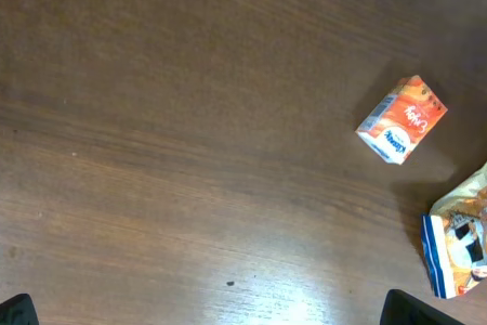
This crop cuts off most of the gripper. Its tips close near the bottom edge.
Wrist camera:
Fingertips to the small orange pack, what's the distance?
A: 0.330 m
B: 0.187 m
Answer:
A
